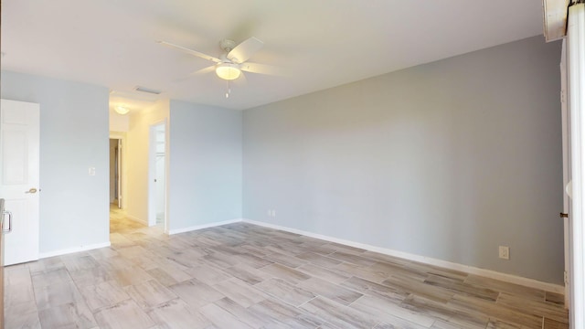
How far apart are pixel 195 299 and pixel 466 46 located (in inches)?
149

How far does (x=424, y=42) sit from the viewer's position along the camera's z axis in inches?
114

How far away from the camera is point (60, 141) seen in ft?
12.9

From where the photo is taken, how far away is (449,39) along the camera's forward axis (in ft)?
9.28

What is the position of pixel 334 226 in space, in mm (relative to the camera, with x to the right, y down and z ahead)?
(673, 998, 4480)

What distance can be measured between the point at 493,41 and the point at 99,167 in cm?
542

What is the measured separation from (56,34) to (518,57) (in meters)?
4.59

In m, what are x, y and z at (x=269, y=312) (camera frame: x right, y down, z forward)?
(-0.20, 1.27, 2.38)

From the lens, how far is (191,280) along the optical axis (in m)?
3.02

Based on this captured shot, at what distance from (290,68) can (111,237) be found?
4.21 m

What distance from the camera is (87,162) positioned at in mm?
4176

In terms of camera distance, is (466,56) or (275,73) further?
(275,73)

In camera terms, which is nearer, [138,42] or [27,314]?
[27,314]

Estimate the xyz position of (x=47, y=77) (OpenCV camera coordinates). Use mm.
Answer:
(-3388, -1209, 3838)

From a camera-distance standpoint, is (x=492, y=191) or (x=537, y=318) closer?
(x=537, y=318)

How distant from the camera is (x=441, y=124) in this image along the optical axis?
3.34 m

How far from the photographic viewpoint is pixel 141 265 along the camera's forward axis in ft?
11.4

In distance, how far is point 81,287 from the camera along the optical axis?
2.84m

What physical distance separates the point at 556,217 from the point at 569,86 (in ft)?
6.98

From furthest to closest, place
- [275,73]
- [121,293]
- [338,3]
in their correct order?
[275,73] → [121,293] → [338,3]

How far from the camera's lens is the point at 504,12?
2.36m

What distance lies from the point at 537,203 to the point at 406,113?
1669 millimetres

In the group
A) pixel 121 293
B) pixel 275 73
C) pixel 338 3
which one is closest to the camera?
pixel 338 3
